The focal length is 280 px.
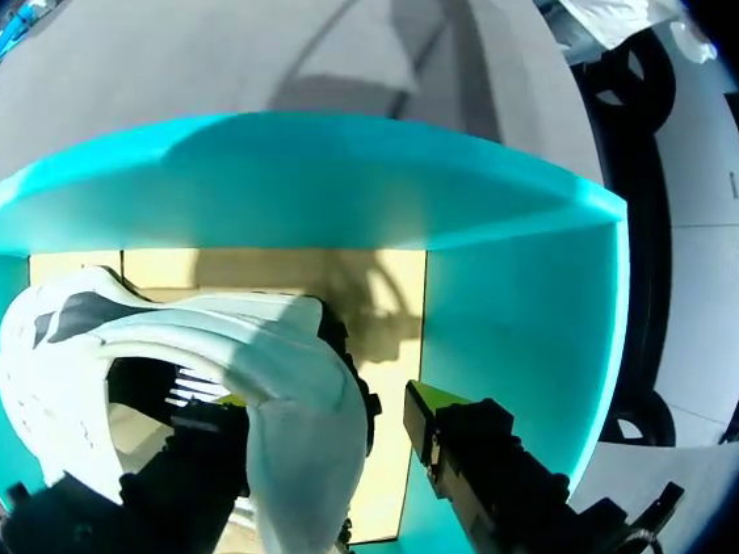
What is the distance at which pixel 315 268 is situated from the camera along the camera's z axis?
0.166m

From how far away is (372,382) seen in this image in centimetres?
17.8

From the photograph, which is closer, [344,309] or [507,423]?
[507,423]

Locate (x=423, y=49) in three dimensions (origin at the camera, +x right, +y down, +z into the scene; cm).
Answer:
(5.2, -20.7, 18.6)

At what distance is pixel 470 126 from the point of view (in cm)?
19.6

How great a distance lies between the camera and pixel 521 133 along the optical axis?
0.690 feet

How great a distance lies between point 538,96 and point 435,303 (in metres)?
0.271

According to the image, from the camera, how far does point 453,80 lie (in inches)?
7.59

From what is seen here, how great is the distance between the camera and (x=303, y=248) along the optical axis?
0.164 m

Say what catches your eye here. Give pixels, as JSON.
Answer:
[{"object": "shoe", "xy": [278, 364]}]

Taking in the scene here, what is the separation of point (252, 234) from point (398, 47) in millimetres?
211

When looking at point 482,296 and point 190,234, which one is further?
point 482,296

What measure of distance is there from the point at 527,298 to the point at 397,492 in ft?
0.664

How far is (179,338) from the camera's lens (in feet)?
0.223

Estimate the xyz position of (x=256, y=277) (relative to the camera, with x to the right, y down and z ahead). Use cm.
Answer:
(-6.8, 0.0, 15.9)

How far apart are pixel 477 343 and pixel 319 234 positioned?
8.8 cm

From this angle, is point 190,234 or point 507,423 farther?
point 190,234

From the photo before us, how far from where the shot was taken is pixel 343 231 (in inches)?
4.26
